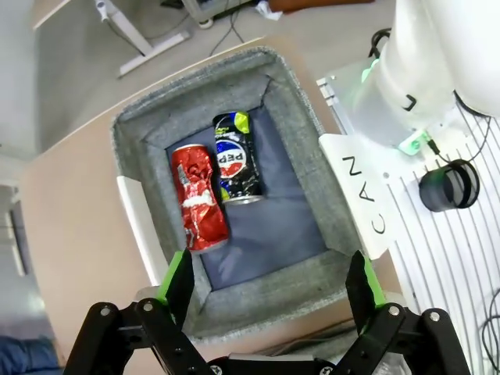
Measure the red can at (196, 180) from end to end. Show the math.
Real size ≈ 13.0 cm
Endpoints: (189, 144), (209, 248)
Size in the image = √((209 - 189)² + (248 - 144)²) = 106 px
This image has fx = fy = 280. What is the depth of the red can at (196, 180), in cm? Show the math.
Distance from the camera = focal length · real size / size in the image = 280 · 13.0 / 106 = 34.3 cm
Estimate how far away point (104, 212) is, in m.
0.41
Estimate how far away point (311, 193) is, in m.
0.35
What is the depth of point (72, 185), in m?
0.43
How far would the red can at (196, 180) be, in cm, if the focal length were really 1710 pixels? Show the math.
Distance from the camera = focal length · real size / size in the image = 1710 · 13.0 / 106 = 209.7 cm
